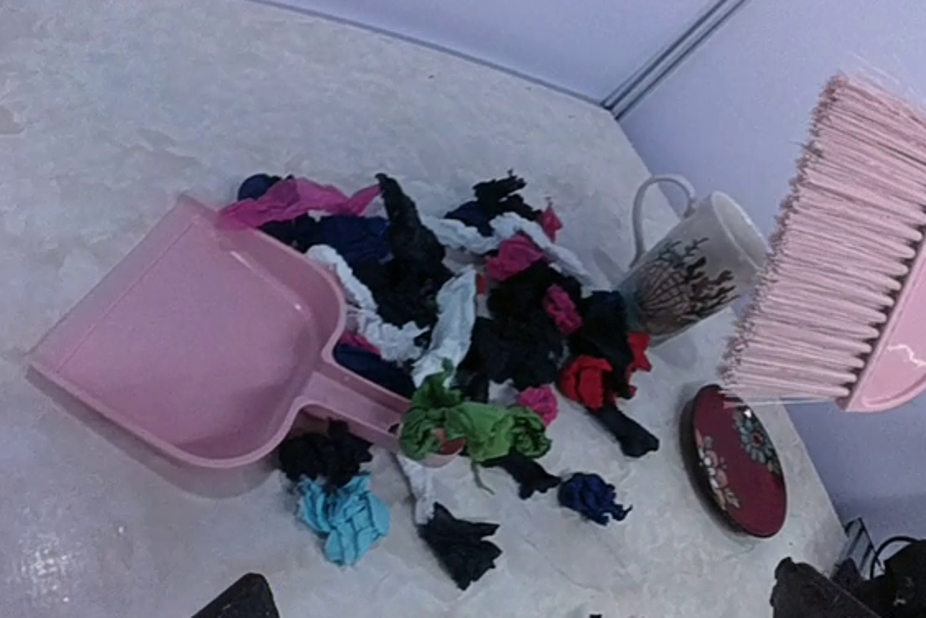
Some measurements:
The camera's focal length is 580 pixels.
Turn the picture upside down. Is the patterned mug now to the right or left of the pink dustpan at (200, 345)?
left
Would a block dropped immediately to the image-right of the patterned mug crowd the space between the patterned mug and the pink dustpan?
no
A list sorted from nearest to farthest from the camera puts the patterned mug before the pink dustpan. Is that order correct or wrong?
wrong
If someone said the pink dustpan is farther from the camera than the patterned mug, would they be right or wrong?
wrong
